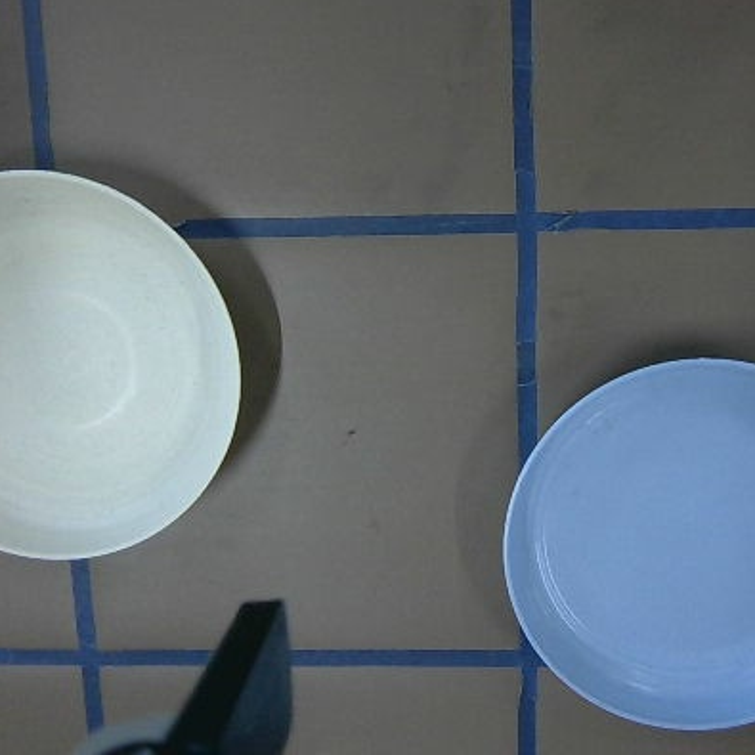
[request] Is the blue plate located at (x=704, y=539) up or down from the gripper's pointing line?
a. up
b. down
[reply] b.
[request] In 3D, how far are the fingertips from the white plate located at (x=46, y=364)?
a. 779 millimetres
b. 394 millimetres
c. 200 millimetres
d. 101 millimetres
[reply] b.
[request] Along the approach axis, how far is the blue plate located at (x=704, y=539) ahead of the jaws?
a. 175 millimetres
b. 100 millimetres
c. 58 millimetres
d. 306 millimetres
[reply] d.
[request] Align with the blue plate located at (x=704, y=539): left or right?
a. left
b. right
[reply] b.
